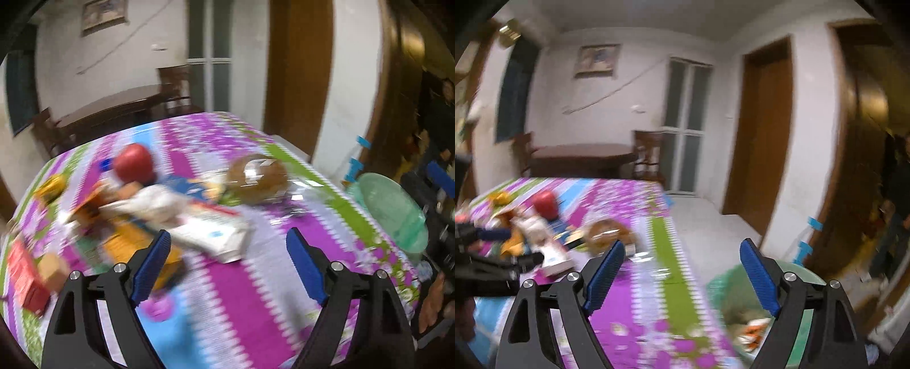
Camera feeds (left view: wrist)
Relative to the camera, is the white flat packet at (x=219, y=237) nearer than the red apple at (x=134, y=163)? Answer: Yes
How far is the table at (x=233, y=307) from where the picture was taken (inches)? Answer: Around 5.3in
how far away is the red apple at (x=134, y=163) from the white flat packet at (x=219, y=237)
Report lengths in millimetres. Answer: Around 171mm
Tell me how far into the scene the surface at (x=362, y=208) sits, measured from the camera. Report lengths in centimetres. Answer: Around 22.9cm
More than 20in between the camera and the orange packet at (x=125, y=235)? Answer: No
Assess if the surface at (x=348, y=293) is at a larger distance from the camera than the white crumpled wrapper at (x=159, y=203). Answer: No
